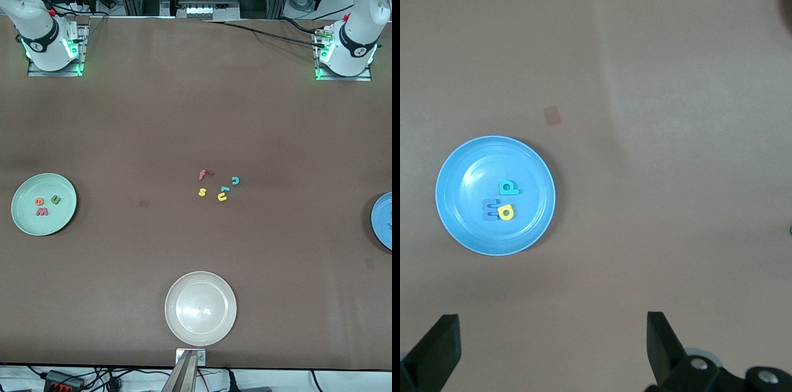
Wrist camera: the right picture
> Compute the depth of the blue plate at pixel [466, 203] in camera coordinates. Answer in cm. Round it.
Approximately 52 centimeters.
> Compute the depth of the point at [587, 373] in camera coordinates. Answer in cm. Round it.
Approximately 57 centimeters.
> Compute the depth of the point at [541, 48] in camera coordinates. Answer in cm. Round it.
Approximately 51 centimeters.
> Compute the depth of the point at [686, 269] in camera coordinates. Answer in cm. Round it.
Approximately 56 centimeters.
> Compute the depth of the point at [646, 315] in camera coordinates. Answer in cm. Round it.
Approximately 56 centimeters.
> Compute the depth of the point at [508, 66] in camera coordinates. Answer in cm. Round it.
Approximately 51 centimeters.
